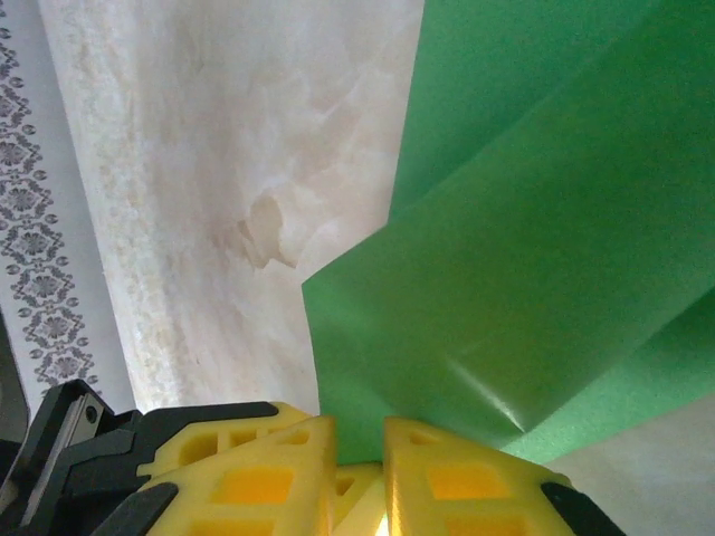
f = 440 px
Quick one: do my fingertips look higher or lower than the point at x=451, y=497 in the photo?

higher

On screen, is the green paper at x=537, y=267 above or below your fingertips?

above

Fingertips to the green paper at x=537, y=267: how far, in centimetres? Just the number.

5.2

